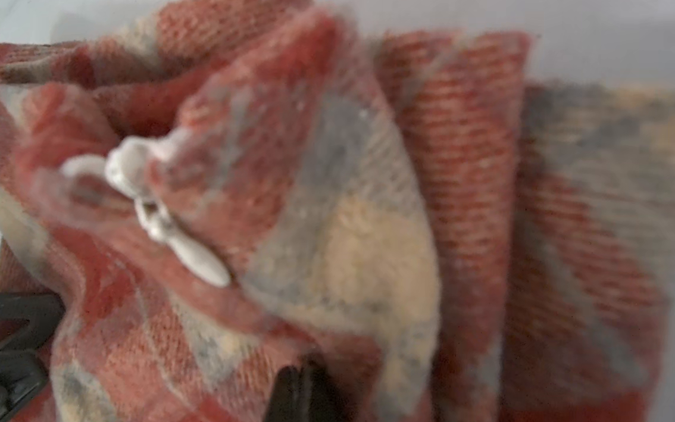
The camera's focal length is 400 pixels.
> Estimate how far from the lens pixel (647, 18) is. Answer in metres. Return JSON.
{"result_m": 0.070}
> How far does pixel (13, 20) lie from the point of view of this shot? Answer in metres. Return JSON.
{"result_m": 0.223}
> Could you check which is nearer to the camera, pixel (587, 62) or pixel (108, 306)? Return JSON.
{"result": "pixel (587, 62)"}
> Calculate the distance from pixel (5, 317) to pixel (194, 396). Answer in metres. Return JSON.
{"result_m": 0.114}
> camera to pixel (315, 390) longer than camera to pixel (5, 317)? Return JSON.
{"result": false}
